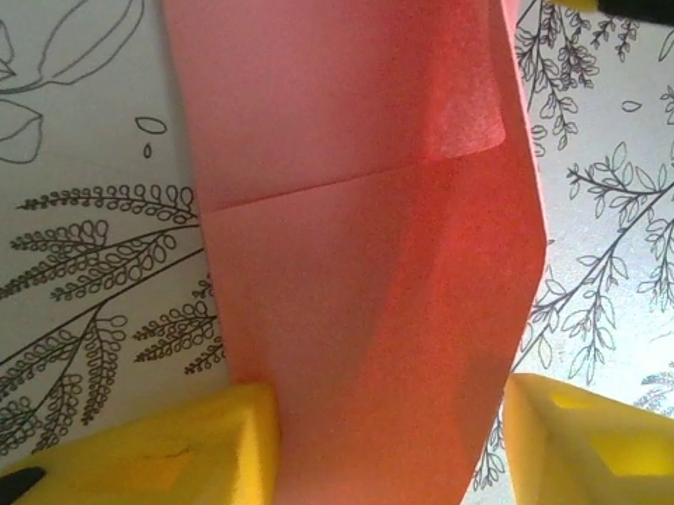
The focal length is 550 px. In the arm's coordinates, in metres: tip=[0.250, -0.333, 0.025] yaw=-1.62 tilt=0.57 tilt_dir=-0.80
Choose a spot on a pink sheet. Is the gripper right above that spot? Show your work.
Pink sheet: pixel (367, 185)
Spot straight below the gripper: (375, 390)
Error right in the image ≈ -0.002 m
Error up in the image ≈ 0.037 m
Image right, in the arm's axes = (cos(yaw), sin(yaw)) = (cos(-1.62), sin(-1.62)) = (-0.049, -0.999)
Image up, in the arm's axes = (-sin(yaw), cos(yaw)) = (0.999, -0.049)
Move = error right · image right + error up · image up = -0.002 · (-0.049, -0.999) + 0.037 · (0.999, -0.049) = (0.037, 0.000) m
Goal = tip + move = (0.250, -0.333) + (0.037, 0.000) = (0.287, -0.333) m
Distance to move = √(0.037² + 0.000²) = 0.037 m
Lined up (within 0.02 m)? 0.037 ≥ 0.02, so no
